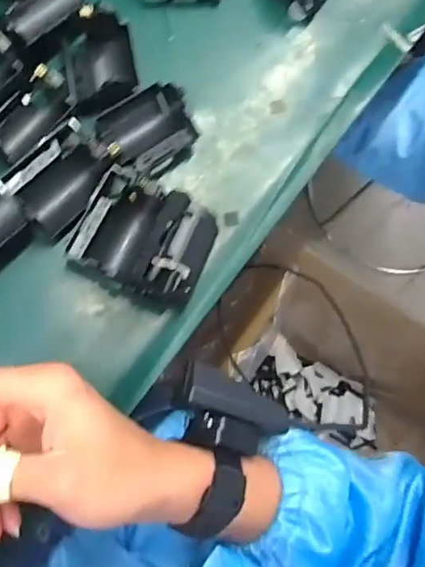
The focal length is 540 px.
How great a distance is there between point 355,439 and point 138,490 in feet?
2.905

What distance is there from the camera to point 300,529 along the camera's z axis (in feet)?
1.133

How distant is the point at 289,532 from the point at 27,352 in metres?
0.200

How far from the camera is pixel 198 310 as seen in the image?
15.38 inches

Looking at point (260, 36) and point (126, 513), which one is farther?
point (260, 36)

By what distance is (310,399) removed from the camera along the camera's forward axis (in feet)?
3.658

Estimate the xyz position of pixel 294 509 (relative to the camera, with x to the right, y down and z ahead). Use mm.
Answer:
(47, 133, 348)

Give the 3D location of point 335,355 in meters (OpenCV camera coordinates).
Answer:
(0.239, 0.137, 1.136)

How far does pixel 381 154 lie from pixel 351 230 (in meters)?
0.515

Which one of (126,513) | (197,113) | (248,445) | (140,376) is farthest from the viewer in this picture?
(197,113)

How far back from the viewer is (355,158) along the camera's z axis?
765 millimetres

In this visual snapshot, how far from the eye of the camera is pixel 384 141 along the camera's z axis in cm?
73.7

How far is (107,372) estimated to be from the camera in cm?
38.7

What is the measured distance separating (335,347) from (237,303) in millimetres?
365

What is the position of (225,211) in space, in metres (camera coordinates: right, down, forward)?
(0.009, -0.055, 0.406)

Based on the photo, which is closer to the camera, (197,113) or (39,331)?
(39,331)

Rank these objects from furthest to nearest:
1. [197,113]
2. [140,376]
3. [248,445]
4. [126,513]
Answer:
1. [197,113]
2. [140,376]
3. [248,445]
4. [126,513]

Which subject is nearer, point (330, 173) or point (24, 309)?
point (24, 309)

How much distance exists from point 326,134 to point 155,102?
0.462 ft

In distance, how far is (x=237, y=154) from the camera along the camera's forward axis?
413 mm

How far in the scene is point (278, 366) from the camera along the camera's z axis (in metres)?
1.111

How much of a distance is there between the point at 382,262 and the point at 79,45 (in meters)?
0.984

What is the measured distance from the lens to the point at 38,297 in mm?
375
